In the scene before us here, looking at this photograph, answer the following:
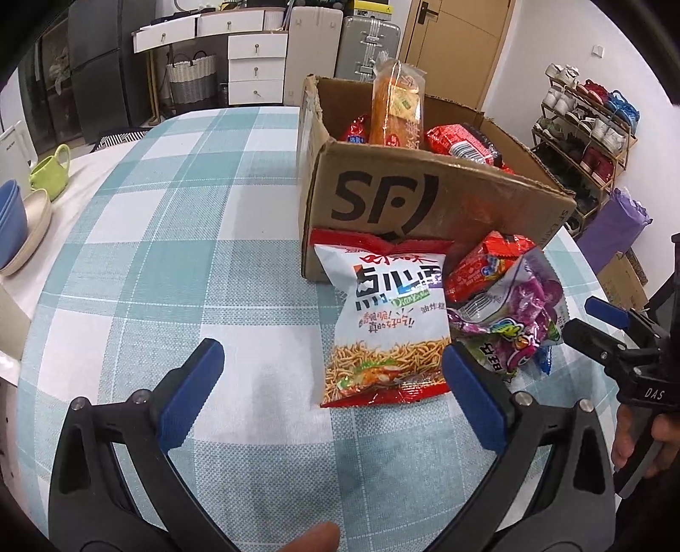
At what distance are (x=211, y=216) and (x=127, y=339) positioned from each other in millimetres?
151

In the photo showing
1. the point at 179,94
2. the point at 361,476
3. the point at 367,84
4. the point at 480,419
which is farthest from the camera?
the point at 179,94

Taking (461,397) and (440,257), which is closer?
(461,397)

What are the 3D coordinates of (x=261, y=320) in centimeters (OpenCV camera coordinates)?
(-5.6, 4.2, 19.0)

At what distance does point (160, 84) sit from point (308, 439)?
98.47 inches

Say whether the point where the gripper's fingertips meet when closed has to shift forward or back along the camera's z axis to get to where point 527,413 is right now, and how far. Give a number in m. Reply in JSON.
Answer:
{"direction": "back", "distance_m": 0.078}

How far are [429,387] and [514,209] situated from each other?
0.154m

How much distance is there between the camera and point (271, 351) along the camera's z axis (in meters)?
0.177

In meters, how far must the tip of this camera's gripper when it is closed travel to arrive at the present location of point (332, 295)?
0.084

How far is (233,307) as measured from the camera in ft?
0.633

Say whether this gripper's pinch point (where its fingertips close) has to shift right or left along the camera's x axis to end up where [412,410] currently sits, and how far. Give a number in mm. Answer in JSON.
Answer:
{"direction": "right", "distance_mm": 56}

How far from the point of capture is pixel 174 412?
0.060 meters

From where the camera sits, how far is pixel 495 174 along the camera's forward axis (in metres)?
0.149

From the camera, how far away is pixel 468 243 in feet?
0.655

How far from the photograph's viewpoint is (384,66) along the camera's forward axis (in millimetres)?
223

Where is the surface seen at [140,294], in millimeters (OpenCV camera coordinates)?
(-170, 25, 184)

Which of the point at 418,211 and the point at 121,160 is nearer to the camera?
the point at 418,211

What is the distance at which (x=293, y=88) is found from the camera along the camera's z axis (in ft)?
5.788

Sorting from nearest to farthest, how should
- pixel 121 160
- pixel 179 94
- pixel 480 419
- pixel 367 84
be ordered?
pixel 480 419 < pixel 367 84 < pixel 121 160 < pixel 179 94

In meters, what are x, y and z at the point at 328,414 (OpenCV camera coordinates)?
(-0.005, 0.100, 0.156)

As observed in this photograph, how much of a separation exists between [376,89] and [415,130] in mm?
61

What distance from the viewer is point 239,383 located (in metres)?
0.158

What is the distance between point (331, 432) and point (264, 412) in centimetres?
4.6

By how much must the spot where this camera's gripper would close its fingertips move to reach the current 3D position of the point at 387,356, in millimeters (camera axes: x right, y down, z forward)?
(32, 20, 21)

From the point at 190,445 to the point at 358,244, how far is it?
18.4 centimetres

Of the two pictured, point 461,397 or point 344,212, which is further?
point 344,212

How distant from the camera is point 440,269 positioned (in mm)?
175
